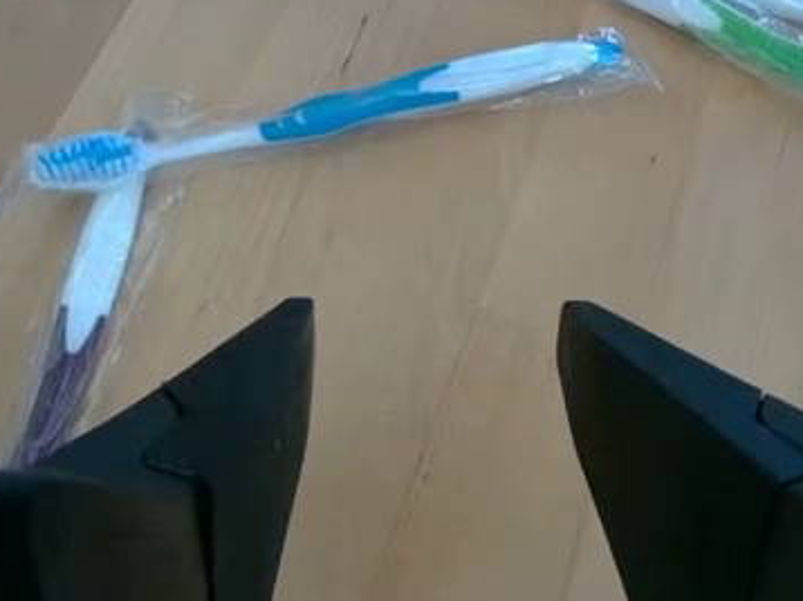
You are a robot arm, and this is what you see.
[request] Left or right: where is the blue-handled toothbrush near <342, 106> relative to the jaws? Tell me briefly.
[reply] From what I can see, left.
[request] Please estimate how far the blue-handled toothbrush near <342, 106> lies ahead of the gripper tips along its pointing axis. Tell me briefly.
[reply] It's 117 mm.
